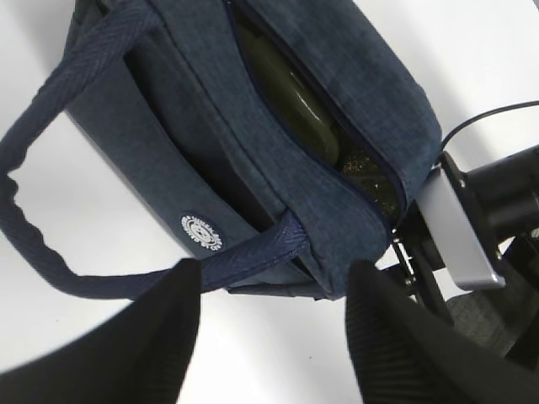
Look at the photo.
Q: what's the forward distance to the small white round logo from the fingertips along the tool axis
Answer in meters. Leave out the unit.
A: 0.161
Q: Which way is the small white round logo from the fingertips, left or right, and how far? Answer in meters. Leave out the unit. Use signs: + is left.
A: 0.056
